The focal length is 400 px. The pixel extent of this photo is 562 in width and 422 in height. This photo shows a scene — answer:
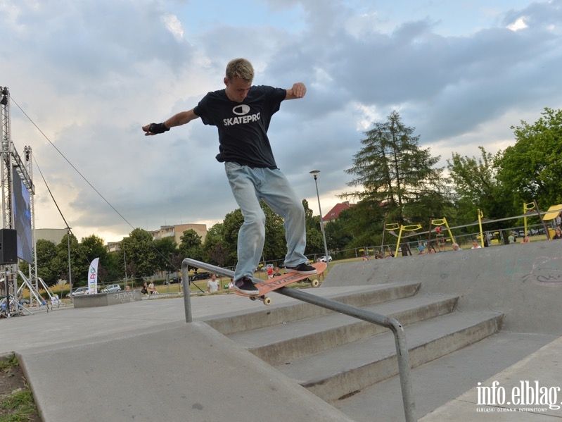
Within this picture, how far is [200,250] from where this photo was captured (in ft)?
222

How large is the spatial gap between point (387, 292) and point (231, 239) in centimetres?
5348

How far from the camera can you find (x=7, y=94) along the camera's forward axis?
46.0 feet

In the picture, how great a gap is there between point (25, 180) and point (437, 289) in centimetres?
1866

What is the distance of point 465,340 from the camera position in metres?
4.69

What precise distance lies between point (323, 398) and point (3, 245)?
1318 centimetres

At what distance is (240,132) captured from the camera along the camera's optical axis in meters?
3.29

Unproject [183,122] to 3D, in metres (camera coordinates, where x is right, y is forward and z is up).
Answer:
(-0.88, 3.56, 0.80)

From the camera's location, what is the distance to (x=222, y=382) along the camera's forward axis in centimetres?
273

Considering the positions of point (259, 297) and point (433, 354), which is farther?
point (433, 354)

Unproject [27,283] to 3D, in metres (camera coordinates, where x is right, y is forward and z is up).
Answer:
(-9.53, 14.62, -2.72)

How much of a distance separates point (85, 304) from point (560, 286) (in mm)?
14057

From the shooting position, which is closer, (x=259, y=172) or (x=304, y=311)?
(x=259, y=172)

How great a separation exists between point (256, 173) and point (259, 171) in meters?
0.04

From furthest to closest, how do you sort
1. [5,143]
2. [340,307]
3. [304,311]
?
[5,143]
[304,311]
[340,307]

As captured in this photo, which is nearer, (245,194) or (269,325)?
(245,194)

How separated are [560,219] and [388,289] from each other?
498 inches

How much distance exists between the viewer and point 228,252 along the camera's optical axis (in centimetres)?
5686

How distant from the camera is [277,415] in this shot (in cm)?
244

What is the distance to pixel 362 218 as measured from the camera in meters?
37.5

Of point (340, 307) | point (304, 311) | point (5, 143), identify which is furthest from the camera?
point (5, 143)

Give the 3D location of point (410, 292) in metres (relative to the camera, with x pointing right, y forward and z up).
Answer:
(2.05, 6.33, -1.29)

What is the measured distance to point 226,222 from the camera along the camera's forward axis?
191 feet
